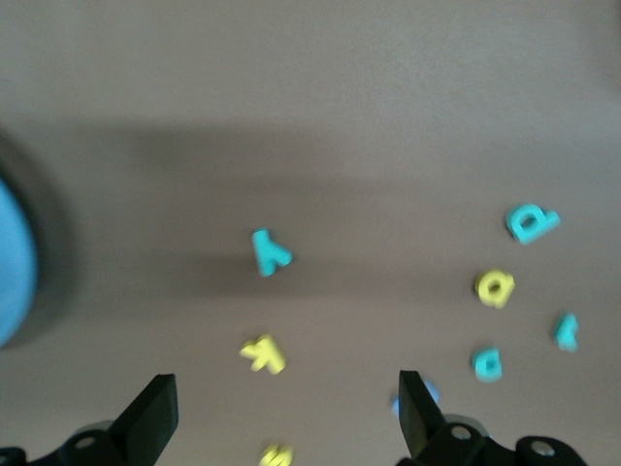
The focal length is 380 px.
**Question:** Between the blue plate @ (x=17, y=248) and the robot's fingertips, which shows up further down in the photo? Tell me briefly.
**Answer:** The robot's fingertips are further down in the photo.

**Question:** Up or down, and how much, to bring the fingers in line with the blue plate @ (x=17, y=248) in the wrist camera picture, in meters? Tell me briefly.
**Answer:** It's 0.046 m up.

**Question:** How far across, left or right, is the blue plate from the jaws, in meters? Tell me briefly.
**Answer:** 0.198 m left or so.

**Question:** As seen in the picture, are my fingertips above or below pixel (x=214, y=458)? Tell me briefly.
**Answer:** The fingertips appear above pixel (x=214, y=458) in the picture.

